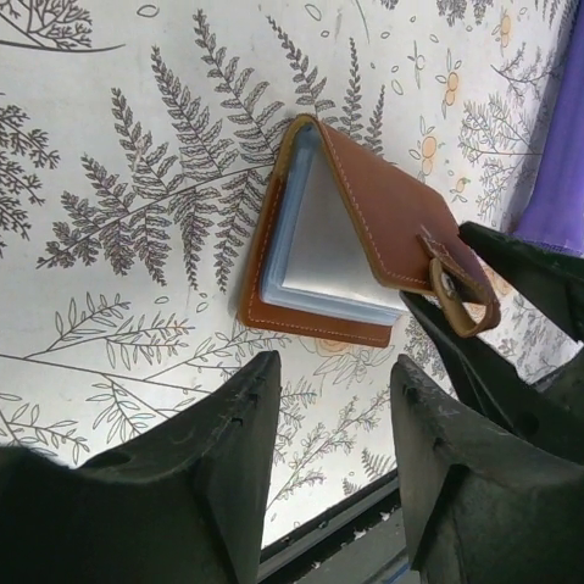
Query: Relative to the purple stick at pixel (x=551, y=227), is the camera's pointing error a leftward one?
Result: yes
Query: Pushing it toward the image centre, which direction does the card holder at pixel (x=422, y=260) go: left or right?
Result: left
